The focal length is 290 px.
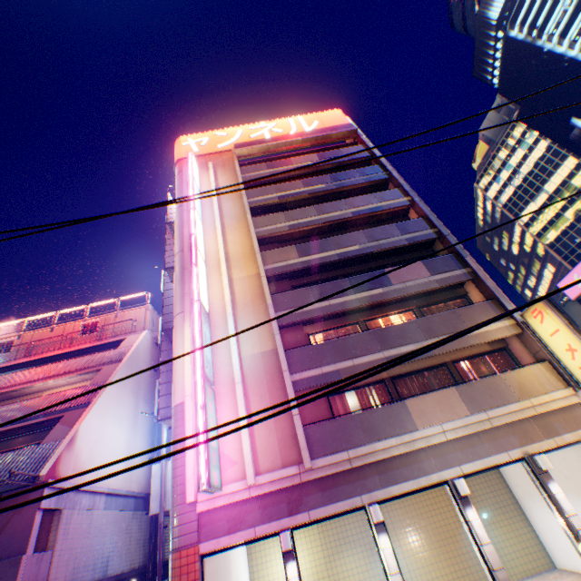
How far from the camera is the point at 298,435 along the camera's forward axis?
10.4 metres

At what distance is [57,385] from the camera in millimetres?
17031

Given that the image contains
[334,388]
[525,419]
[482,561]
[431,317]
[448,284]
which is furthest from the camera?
[448,284]

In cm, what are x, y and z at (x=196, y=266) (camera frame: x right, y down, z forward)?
(-451, -115, 1395)

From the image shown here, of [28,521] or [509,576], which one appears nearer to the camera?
[28,521]

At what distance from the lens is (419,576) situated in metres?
13.5

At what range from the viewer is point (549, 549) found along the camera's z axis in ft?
44.5

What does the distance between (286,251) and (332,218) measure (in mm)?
3889

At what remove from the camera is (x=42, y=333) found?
21797 mm

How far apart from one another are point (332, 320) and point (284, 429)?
596cm

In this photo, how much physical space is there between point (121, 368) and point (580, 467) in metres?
20.9

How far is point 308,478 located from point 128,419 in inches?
418

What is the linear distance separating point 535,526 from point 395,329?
1222 cm

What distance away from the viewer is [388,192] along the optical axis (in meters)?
19.0

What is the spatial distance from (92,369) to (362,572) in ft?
56.9

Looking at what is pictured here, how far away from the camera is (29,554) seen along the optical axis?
857cm

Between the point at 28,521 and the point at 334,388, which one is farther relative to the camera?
the point at 28,521

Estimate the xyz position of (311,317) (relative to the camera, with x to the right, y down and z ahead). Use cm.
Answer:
(100, 125, 1356)

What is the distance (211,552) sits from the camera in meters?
9.02

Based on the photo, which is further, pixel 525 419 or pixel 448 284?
pixel 448 284

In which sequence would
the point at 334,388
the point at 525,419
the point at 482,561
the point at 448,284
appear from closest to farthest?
the point at 334,388
the point at 482,561
the point at 525,419
the point at 448,284

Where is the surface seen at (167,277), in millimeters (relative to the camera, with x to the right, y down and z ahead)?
(-7754, -830, 18312)

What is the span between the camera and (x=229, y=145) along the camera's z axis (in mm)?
24438
